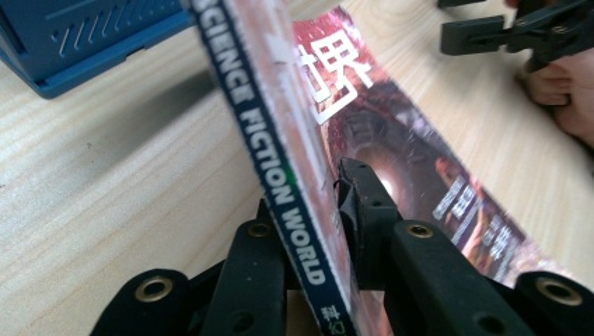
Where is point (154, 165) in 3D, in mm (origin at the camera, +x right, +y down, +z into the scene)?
(-63, -1, 135)

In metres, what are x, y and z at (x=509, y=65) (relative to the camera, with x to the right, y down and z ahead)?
(0.219, -0.105, 0.307)

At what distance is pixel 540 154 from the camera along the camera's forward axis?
10.30 inches

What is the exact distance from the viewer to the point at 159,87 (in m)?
0.15

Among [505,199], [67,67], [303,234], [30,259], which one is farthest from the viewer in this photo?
[505,199]

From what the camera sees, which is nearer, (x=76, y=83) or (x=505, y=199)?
(x=76, y=83)

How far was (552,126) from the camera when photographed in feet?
0.95

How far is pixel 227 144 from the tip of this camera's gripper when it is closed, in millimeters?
62

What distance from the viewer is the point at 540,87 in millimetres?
274

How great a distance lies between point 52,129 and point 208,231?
0.08m

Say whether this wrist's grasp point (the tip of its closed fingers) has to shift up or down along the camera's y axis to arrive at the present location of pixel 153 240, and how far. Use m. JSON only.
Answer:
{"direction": "down", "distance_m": 0.023}

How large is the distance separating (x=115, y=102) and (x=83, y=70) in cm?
1.8

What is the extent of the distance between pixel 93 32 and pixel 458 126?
0.24 metres

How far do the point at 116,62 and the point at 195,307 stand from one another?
0.13 metres

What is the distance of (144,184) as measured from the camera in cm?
13.0

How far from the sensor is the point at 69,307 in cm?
10.5

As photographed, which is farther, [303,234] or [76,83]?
[76,83]

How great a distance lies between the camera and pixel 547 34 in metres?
0.20

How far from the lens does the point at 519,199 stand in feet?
0.74

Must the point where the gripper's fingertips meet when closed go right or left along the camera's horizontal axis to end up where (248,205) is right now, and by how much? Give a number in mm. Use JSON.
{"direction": "left", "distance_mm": 33}

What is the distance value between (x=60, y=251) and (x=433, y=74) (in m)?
0.27

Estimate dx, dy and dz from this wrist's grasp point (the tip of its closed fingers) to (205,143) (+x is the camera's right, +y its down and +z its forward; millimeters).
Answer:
(-55, -18, 36)

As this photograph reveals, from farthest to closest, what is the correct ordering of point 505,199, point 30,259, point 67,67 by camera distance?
point 505,199
point 67,67
point 30,259

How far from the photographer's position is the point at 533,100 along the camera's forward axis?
29.2cm

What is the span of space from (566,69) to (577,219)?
0.12 metres

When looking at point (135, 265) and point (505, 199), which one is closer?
point (135, 265)

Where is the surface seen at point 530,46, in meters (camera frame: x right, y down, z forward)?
(0.160, -0.082, 0.204)
